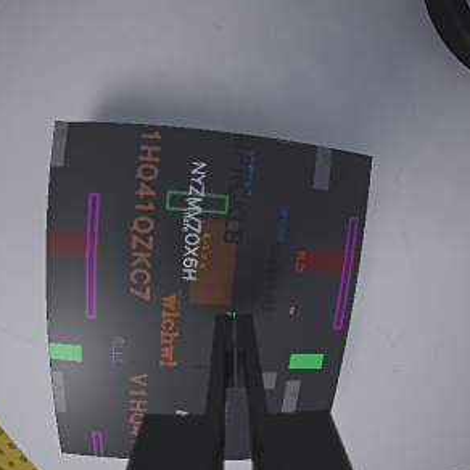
Where does the box at (189, 261) sit, left or right, with respect to the gripper?
Left, that's it.
How far off is pixel (90, 28) from the hand's fingertips? Report lengths in inches.
Around 6.1 inches to pixel (90, 28).
How far left/right must the TCP travel to sit in line with pixel (266, 285)? Report lengths in inches.
Probably 0.5 inches right.
Along the gripper's forward direction, how far do the fingertips have left to the box at (189, 261)? Report lengths in inches.
Still 0.5 inches.
From the gripper's perspective, how far above or below its aim is the box at (189, 261)? Report lengths in inches.
Nudge it 0.9 inches up.
